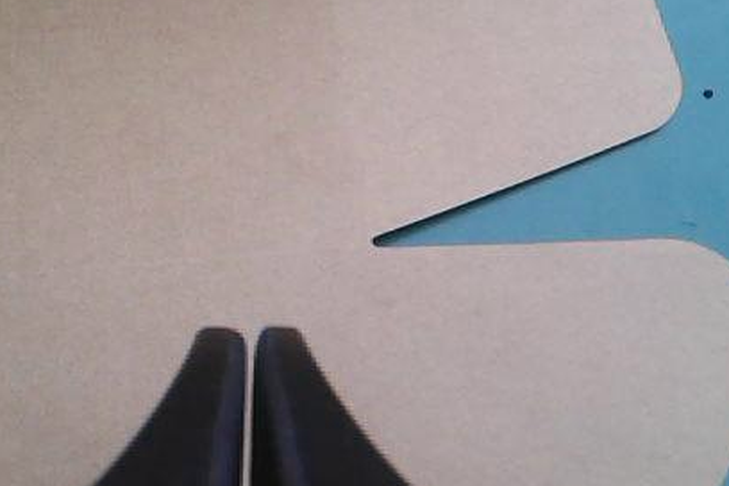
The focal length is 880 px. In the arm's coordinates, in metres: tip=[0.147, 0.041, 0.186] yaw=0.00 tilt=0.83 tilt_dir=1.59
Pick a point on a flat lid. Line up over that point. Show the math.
Flat lid: at (113, 40)
Going straight down, the gripper lands at: (246, 482)
Offset right in the image ≈ -0.042 m
Offset up in the image ≈ 0.124 m
Image right, in the arm's axes = (cos(yaw), sin(yaw)) = (cos(0.00), sin(0.00)) = (1.000, 0.000)
Image up, in the arm's axes = (-sin(yaw), cos(yaw)) = (0.000, 1.000)
Move = offset right · image right + offset up · image up = -0.042 · (1.000, 0.000) + 0.124 · (0.000, 1.000) = (-0.042, 0.124) m
Goal = tip + move = (0.147, 0.041) + (-0.042, 0.124) = (0.105, 0.165) m
Length of the move = √((-0.042)² + 0.124²) = 0.131 m
Lined up already (within 0.02 m)? 0.131 ≥ 0.02, so no
